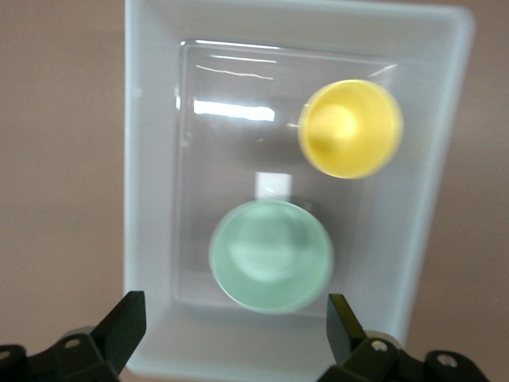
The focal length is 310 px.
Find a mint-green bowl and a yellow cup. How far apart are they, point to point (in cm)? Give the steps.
Mint-green bowl: pixel (271, 255), depth ≈ 35.2 cm
Yellow cup: pixel (351, 121), depth ≈ 31.5 cm
Gap in the image plane ≈ 16.5 cm
Depth gap = 35.2 - 31.5 = 3.7 cm
Total distance = sqrt(gap in the image plane^2 + depth gap^2) = sqrt(16.5^2 + 3.7^2) = 16.9 cm
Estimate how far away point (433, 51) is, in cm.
25.2
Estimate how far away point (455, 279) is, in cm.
34.8
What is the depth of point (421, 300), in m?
0.355
